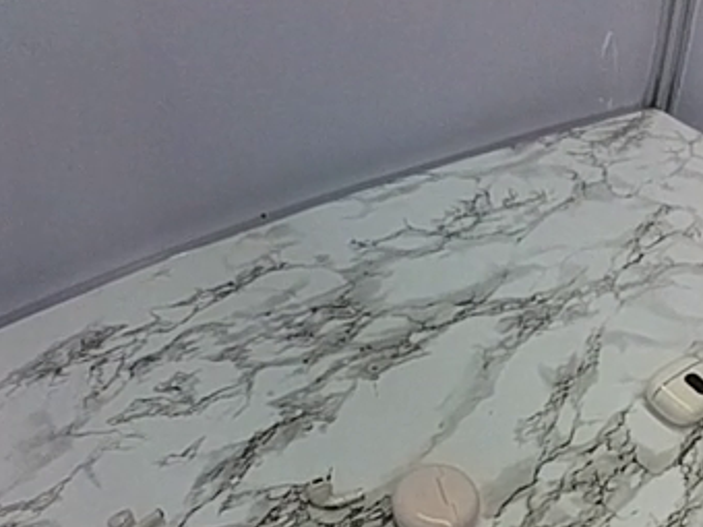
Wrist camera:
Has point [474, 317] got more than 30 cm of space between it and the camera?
yes
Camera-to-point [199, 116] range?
59.4 cm
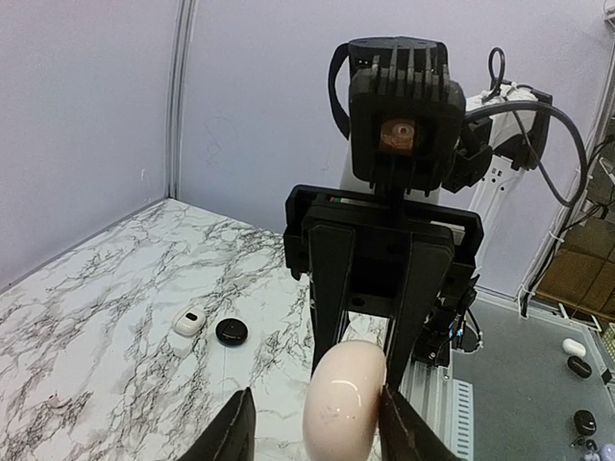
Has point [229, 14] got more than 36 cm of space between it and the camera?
yes
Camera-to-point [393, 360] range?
12.0 cm
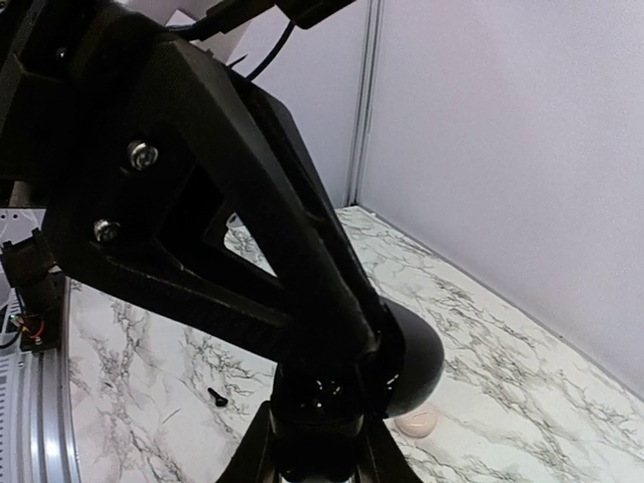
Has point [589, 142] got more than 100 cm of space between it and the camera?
no
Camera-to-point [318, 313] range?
6.7 cm
